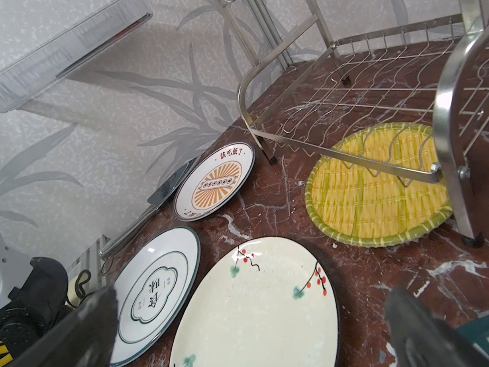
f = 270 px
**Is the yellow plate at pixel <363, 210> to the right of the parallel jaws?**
yes

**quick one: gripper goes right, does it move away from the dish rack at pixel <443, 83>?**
no

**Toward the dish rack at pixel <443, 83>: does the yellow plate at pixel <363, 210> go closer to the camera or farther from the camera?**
closer

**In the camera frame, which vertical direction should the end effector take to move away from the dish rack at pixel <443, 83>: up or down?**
down

